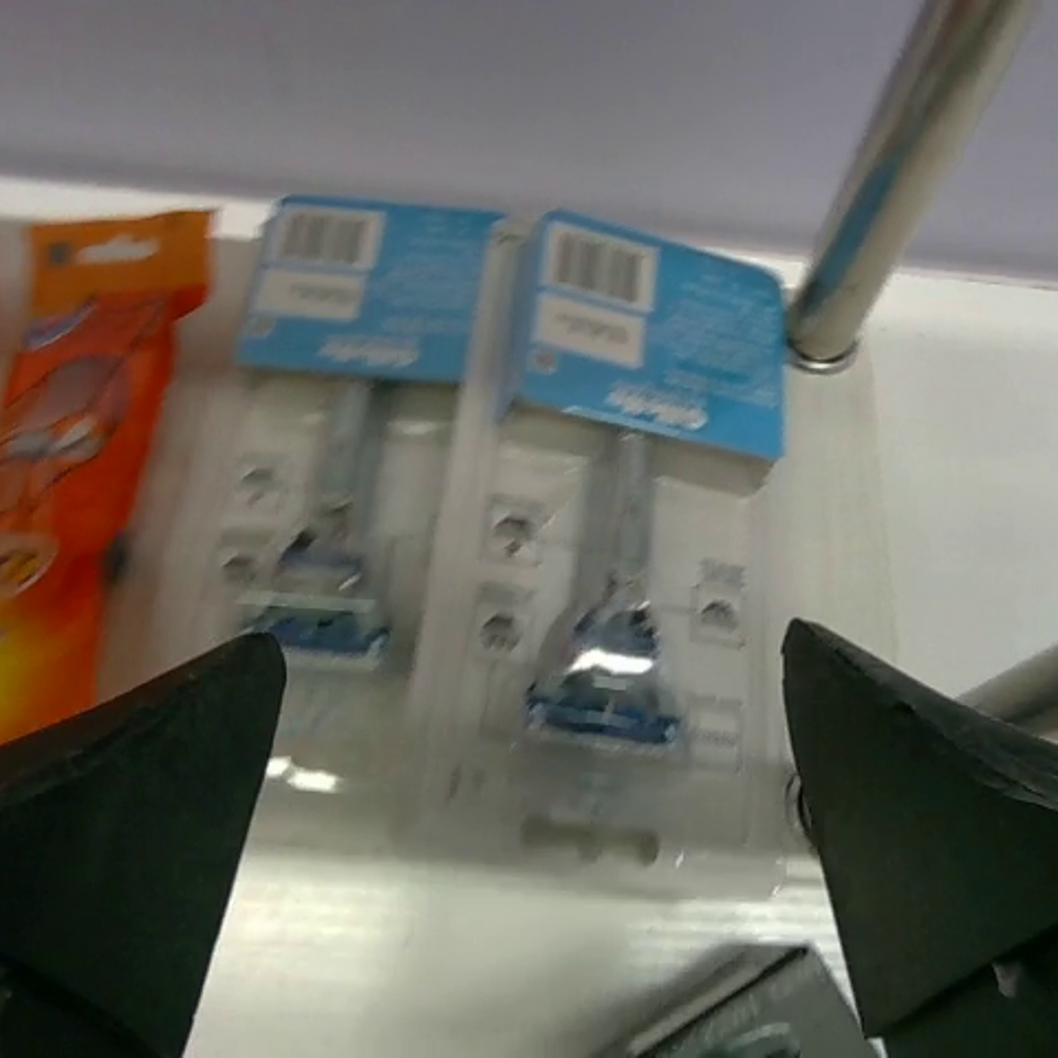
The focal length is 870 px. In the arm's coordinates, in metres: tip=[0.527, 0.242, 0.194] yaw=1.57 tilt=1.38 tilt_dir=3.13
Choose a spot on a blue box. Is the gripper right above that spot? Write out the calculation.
Blue box: at (366, 287)
Going straight down, the gripper lands at: (525, 764)
Error right in the picture ≈ -0.051 m
Error up in the picture ≈ 0.144 m
Picture right, in the arm's axes = (cos(yaw), sin(yaw)) = (cos(1.57), sin(1.57)) = (0.001, 1.000)
Picture up, in the arm's axes = (-sin(yaw), cos(yaw)) = (-1.000, 0.001)
Move = error right × picture right + error up × picture up = -0.051 × (0.001, 1.000) + 0.144 × (-1.000, 0.001) = (-0.144, -0.051) m
Goal = tip + move = (0.527, 0.242) + (-0.144, -0.051) = (0.383, 0.191) m
Length of the move = √((-0.144)² + (-0.051)²) = 0.153 m
Lined up (within 0.02 m)? 0.153 ≥ 0.02, so no
